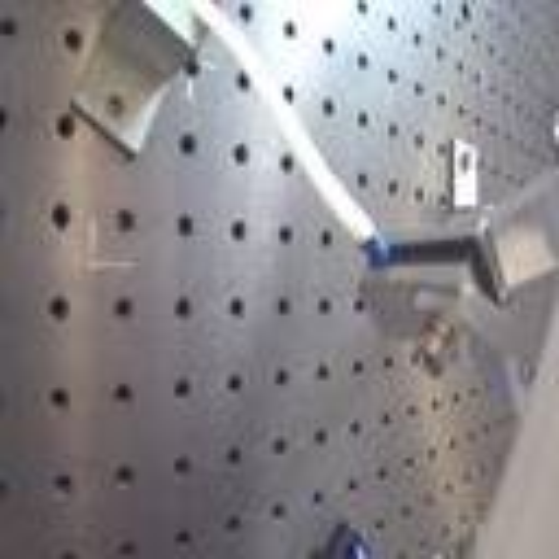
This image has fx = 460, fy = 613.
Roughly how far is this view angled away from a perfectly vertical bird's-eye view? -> 36 deg.
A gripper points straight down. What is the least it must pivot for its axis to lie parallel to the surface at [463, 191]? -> 88 deg.
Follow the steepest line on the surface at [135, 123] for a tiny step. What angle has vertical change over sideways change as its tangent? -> 4 deg.
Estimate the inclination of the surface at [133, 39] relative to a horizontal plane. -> 86 deg.
